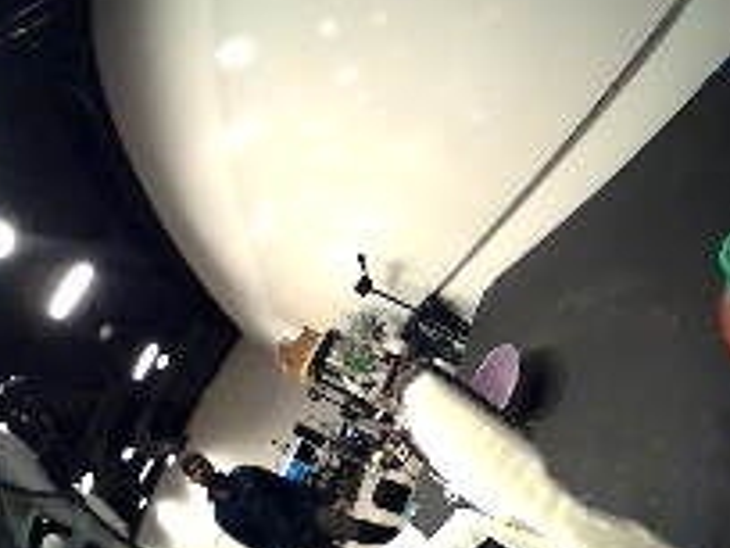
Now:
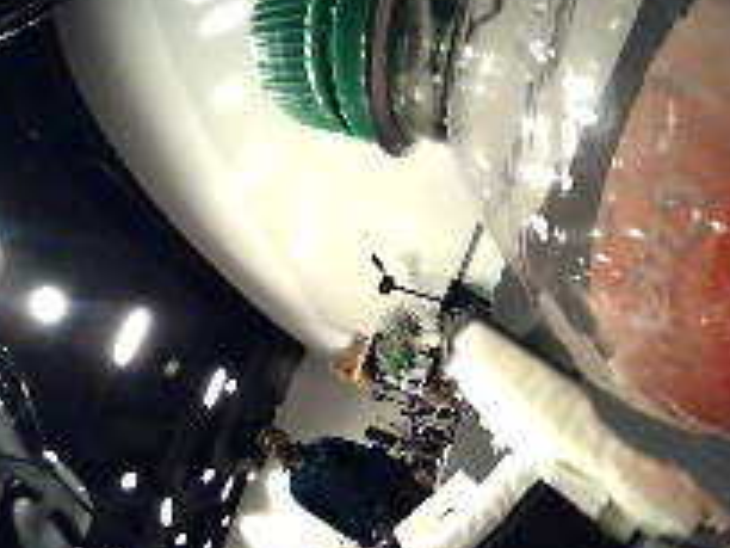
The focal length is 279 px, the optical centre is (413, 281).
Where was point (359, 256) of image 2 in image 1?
[341, 250]
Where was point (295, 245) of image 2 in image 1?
[270, 226]
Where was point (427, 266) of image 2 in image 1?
[410, 276]
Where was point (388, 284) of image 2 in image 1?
[366, 286]
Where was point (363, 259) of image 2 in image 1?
[344, 255]
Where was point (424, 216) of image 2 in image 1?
[422, 228]
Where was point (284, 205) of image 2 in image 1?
[274, 183]
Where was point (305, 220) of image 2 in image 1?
[293, 203]
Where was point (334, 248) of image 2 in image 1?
[313, 238]
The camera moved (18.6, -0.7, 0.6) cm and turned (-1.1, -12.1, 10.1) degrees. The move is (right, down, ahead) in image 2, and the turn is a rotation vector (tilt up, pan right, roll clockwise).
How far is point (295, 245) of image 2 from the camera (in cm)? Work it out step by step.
Match in image 1: (270, 226)
Lens distortion: too large to triangulate
Depth ≈ 169.1 cm
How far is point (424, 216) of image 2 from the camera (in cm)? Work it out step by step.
Match in image 1: (422, 228)
Lens distortion: small
Corrected for the turn = (422, 228) rotated by (1.1, 12.1, -10.1) degrees = (472, 215)
Disparity in x = 472 − 424 = 48 px
Pixels from centre = 472 − 413 = 59 px
Depth = (focal length × move right − pixels from centre × move ahead) / disparity = (279 × 18.6 − 59 × 0.6) / 48 = (5189.4 − 35.4) / 48 = 5154 / 48 = 107.4 cm
